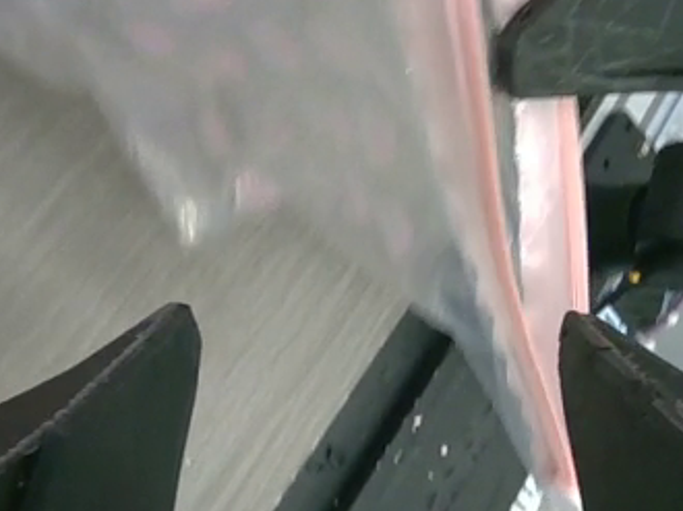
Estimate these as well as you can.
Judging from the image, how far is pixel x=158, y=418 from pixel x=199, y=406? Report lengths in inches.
12.6 inches

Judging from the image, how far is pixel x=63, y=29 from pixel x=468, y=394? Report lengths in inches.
12.6 inches

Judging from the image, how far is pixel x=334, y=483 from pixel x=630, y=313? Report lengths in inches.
10.4 inches

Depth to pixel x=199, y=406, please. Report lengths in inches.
17.2 inches

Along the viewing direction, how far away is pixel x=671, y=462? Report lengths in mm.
88 millimeters

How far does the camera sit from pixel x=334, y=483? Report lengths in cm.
48.7 centimeters

